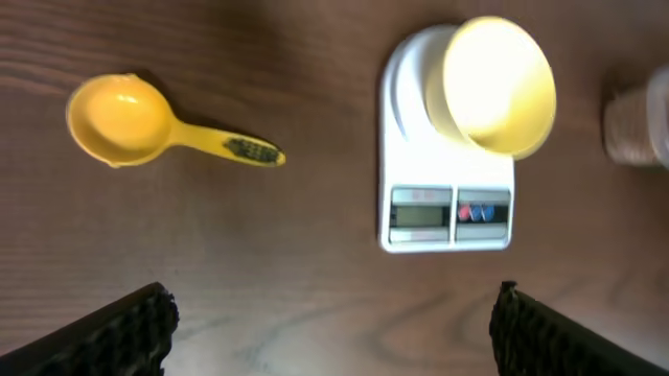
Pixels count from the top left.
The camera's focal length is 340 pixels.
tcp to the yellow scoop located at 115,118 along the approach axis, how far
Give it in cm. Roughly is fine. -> about 18 cm
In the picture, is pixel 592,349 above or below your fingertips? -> below
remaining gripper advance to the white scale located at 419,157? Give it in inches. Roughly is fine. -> about 9 in
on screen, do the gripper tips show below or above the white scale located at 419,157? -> below
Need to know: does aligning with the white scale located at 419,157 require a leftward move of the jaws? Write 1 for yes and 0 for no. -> 0
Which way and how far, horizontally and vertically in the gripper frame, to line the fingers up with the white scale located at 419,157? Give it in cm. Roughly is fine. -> right by 8 cm, down by 4 cm
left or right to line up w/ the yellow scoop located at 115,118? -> left
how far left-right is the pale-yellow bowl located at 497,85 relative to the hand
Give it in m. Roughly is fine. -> right by 0.16 m
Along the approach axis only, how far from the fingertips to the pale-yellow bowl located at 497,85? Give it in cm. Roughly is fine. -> about 27 cm
